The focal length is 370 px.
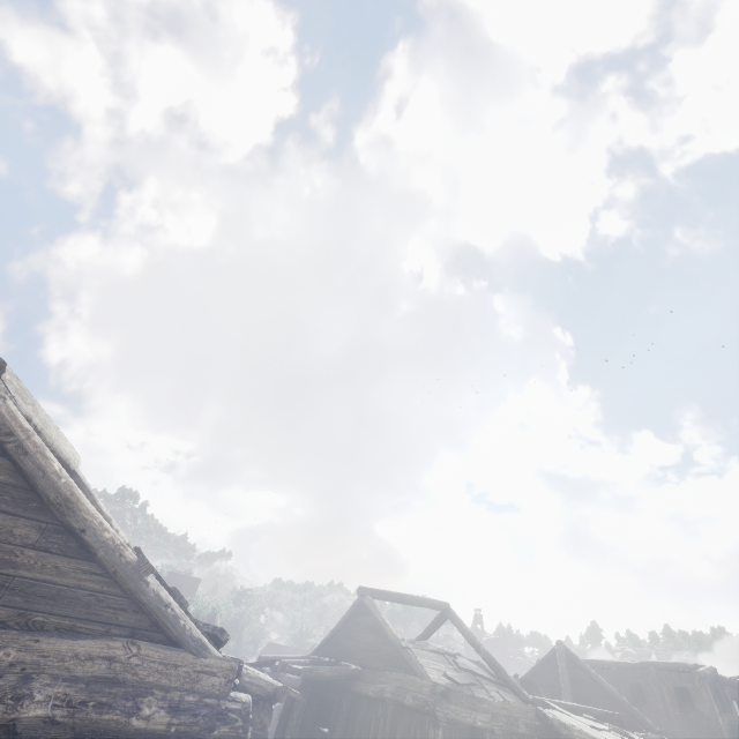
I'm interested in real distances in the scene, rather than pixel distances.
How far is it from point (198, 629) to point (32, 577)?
2123 millimetres

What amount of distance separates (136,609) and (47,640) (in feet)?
2.89

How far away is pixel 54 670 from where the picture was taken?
13.7ft

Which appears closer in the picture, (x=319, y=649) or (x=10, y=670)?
(x=10, y=670)

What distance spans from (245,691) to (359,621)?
8386 millimetres

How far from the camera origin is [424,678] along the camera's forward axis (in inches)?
487

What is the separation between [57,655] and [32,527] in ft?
4.98

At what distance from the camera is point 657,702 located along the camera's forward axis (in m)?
20.9

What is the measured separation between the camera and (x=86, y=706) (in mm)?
4082

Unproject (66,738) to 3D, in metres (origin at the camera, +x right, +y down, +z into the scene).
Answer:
(-3.25, 3.96, 3.97)

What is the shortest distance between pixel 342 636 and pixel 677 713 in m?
19.4

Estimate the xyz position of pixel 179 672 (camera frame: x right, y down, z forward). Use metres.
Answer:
(-2.43, 3.87, 4.72)

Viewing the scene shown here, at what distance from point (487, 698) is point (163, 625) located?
43.6ft

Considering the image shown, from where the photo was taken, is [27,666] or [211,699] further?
[211,699]

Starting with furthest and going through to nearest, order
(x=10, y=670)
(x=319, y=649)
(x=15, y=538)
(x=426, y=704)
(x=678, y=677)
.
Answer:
(x=678, y=677)
(x=319, y=649)
(x=426, y=704)
(x=15, y=538)
(x=10, y=670)

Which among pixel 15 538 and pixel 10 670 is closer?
pixel 10 670

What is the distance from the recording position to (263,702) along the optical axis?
355 inches

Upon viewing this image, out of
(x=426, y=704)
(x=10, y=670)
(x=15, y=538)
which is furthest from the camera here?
(x=426, y=704)

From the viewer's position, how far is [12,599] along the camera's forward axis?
4.34 metres

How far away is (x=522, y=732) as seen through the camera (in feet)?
41.6

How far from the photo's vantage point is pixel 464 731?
11.6 metres

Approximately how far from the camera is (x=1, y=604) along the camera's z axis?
4289mm

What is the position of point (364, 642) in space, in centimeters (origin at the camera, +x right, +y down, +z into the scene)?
(-22, 1137, 1539)
